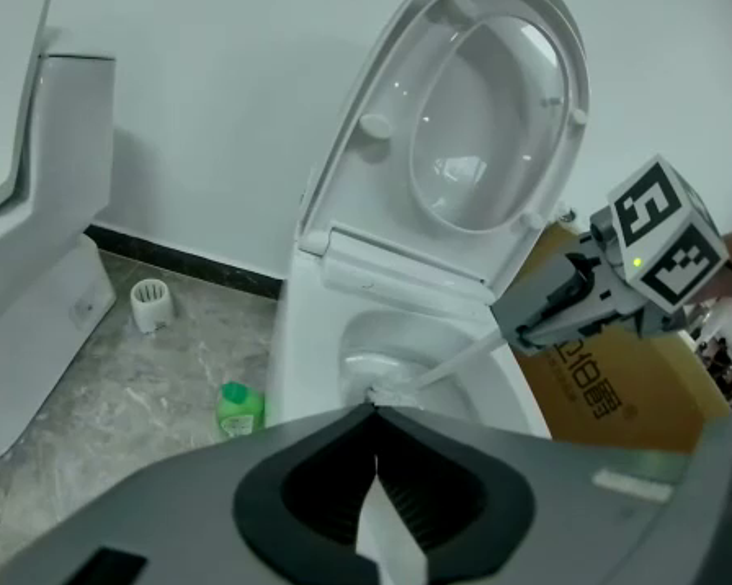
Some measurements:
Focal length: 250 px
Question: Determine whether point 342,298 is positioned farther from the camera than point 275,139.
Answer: Nope.

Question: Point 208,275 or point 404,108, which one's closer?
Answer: point 404,108

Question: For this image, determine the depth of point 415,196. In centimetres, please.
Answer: 30.3

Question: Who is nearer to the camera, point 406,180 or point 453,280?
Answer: point 406,180

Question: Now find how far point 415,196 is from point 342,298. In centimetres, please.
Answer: 16.1

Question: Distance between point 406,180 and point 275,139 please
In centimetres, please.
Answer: 38.8

